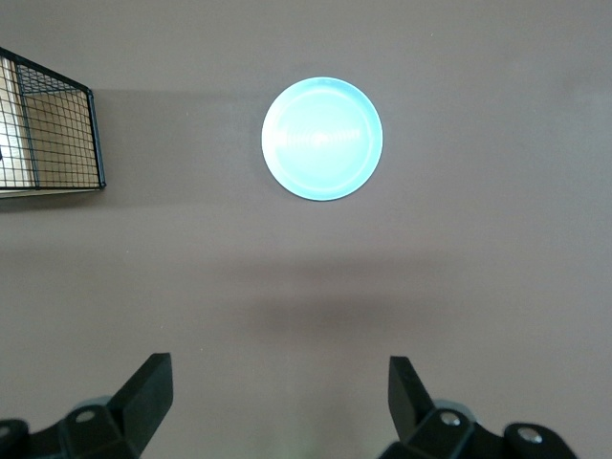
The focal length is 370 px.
Prompt: which one closer to camera, point 575,52 or point 39,404? Return JSON.
Response: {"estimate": "point 575,52"}

Prompt: Point 332,315 closer than 40cm to the lens? Return JSON.
Response: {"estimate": false}

Prompt: Need depth of point 110,38 from the camera. Report lengths in cm. Return JSON.
Response: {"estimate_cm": 57}

